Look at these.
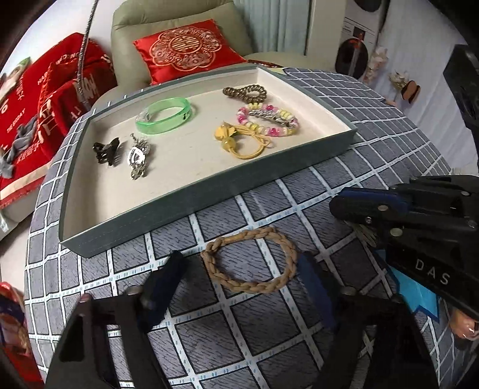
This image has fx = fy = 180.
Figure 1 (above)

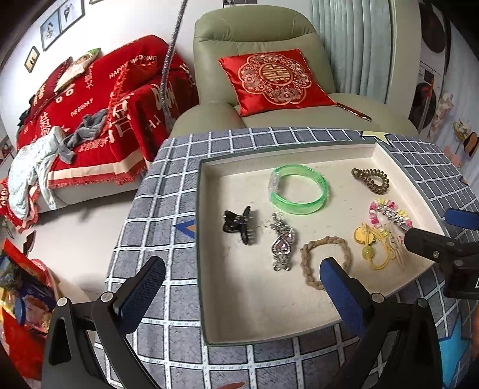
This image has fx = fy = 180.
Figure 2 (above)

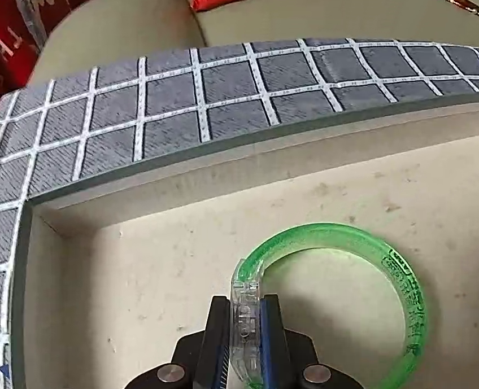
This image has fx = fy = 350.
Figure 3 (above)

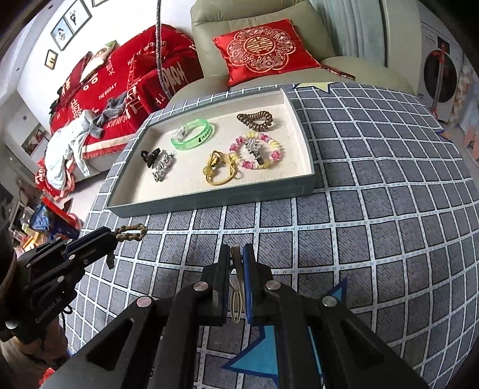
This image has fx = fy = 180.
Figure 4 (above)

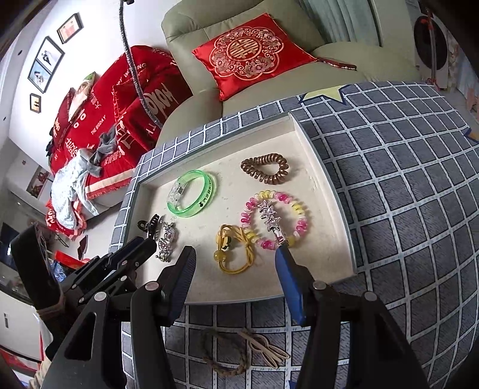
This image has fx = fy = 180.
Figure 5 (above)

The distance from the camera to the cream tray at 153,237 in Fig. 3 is 15 cm.
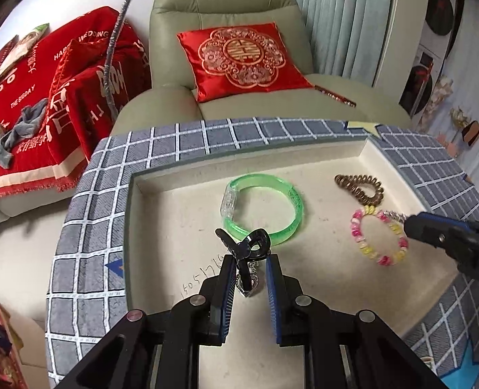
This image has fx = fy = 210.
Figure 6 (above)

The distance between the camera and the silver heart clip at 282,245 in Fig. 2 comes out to 17 cm.
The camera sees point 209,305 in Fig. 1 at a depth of 11 cm.
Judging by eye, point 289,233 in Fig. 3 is 14 cm from the camera.
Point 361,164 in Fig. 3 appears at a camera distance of 17 cm.
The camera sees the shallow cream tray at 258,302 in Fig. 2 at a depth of 15 cm.
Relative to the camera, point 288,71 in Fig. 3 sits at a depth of 23 cm.
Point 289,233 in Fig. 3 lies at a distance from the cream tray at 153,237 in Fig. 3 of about 6 cm.
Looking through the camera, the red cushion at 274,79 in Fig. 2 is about 63 cm away.
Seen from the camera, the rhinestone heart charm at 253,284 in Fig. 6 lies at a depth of 14 cm.
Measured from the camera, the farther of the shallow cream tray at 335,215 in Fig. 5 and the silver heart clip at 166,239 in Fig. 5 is the silver heart clip.
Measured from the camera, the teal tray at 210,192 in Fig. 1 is 13 cm away.
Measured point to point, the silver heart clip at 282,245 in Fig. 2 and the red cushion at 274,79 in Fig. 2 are 72 cm apart.
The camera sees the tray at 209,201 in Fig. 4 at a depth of 21 cm.
